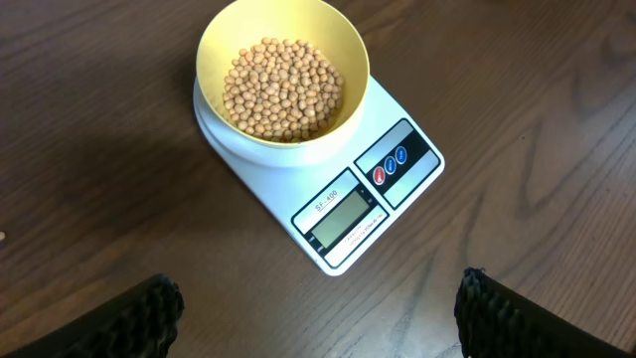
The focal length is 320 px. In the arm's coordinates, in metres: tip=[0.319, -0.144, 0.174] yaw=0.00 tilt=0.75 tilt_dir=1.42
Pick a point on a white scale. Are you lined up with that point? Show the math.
White scale: at (336, 198)
Going straight down, the gripper lands at: (288, 281)
Offset right in the picture ≈ 0.036 m
Offset up in the picture ≈ 0.067 m
Picture right, in the arm's axes = (cos(yaw), sin(yaw)) = (cos(0.00), sin(0.00)) = (1.000, 0.000)
Picture up, in the arm's axes = (-sin(yaw), cos(yaw)) = (0.000, 1.000)
Move = offset right × picture right + offset up × picture up = 0.036 × (1.000, 0.000) + 0.067 × (0.000, 1.000) = (0.036, 0.067) m
Target = tip + move = (0.319, -0.144) + (0.036, 0.067) = (0.355, -0.077) m
Distance to move = √(0.036² + 0.067²) = 0.076 m
Lined up (within 0.02 m)? 0.076 ≥ 0.02, so no
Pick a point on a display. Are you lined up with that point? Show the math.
Display: at (341, 218)
Going straight down, the gripper lands at: (288, 281)
Offset right in the picture ≈ 0.041 m
Offset up in the picture ≈ 0.051 m
Picture right, in the arm's axes = (cos(yaw), sin(yaw)) = (cos(0.00), sin(0.00)) = (1.000, 0.000)
Picture up, in the arm's axes = (-sin(yaw), cos(yaw)) = (0.000, 1.000)
Move = offset right × picture right + offset up × picture up = 0.041 × (1.000, 0.000) + 0.051 × (0.000, 1.000) = (0.041, 0.051) m
Target = tip + move = (0.319, -0.144) + (0.041, 0.051) = (0.360, -0.093) m
Distance to move = √(0.041² + 0.051²) = 0.065 m
Lined up (within 0.02 m)? 0.065 ≥ 0.02, so no
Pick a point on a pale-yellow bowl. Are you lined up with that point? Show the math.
Pale-yellow bowl: at (305, 20)
Going straight down, the gripper lands at: (288, 281)
Offset right in the picture ≈ 0.003 m
Offset up in the picture ≈ 0.197 m
Picture right, in the arm's axes = (cos(yaw), sin(yaw)) = (cos(0.00), sin(0.00)) = (1.000, 0.000)
Picture up, in the arm's axes = (-sin(yaw), cos(yaw)) = (0.000, 1.000)
Move = offset right × picture right + offset up × picture up = 0.003 × (1.000, 0.000) + 0.197 × (0.000, 1.000) = (0.003, 0.197) m
Target = tip + move = (0.319, -0.144) + (0.003, 0.197) = (0.322, 0.053) m
Distance to move = √(0.003² + 0.197²) = 0.197 m
Lined up (within 0.02 m)? 0.197 ≥ 0.02, so no
